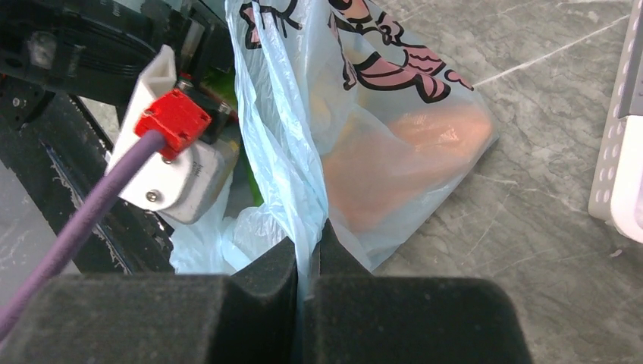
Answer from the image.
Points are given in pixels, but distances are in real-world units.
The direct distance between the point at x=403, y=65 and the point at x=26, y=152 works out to 44.1 cm.
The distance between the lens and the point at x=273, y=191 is 11.6 cm.
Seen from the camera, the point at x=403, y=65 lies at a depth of 26.1 cm.
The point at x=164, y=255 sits 33.8 cm from the camera.
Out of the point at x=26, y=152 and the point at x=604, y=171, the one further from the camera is the point at x=26, y=152.
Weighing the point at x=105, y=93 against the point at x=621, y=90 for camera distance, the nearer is the point at x=105, y=93.
